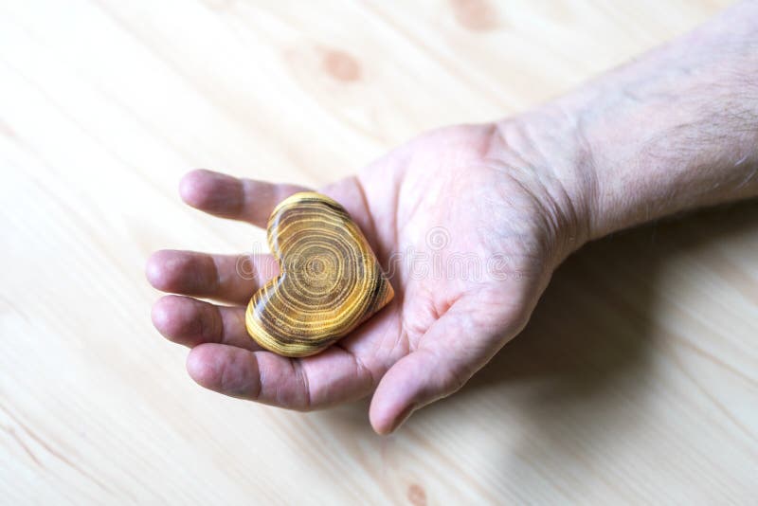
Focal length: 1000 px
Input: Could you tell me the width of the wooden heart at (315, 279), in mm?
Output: 59 millimeters
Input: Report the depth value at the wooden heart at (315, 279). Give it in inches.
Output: 14.8 inches
